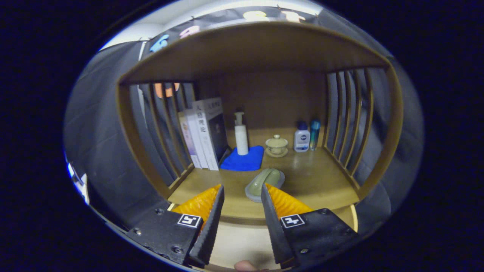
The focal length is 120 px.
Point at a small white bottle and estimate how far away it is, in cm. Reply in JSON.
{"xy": [301, 134], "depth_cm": 41.3}
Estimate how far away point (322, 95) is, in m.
0.368
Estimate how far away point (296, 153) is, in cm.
44.0
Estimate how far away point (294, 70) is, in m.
0.339
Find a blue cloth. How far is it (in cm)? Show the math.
Location: (237, 163)
Edge pixels: (226, 158), (261, 158)
Size in the image = 261 − 226 = 35 px
True size ≈ 12.5 cm
Depth = focal length × true size / size in the image = 120 × 12.5 / 35 = 42.9 cm
